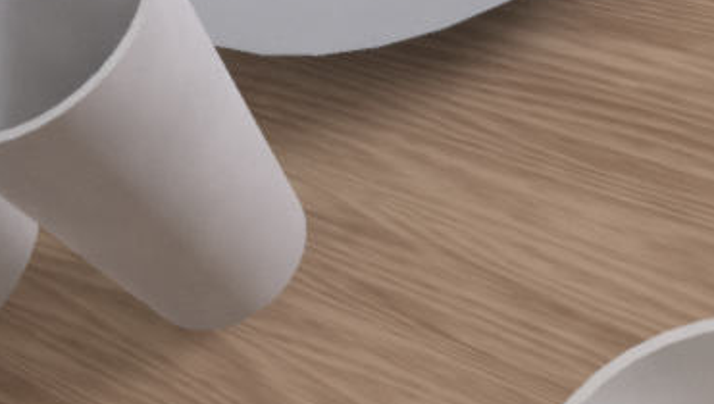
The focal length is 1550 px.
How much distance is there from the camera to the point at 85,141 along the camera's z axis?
1.145 ft

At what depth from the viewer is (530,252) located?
0.407 m

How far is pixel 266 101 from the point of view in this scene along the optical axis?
47.3 centimetres

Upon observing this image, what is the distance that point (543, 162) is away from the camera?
42.1cm
